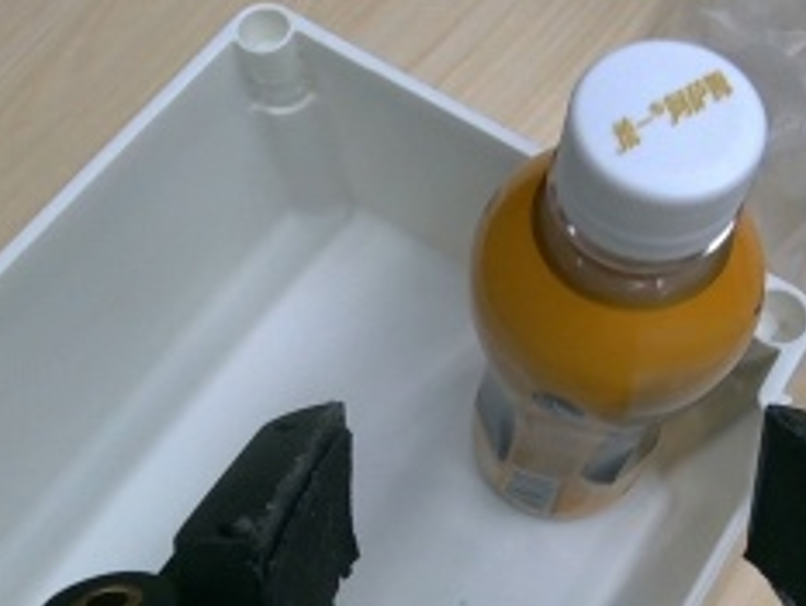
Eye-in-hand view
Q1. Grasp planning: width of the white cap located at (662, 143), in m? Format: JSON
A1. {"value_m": 0.027}

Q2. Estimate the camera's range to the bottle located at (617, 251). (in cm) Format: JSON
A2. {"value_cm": 11.7}

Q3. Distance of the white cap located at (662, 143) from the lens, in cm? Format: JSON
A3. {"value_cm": 10.7}

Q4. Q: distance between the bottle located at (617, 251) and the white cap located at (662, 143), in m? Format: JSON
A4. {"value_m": 0.017}

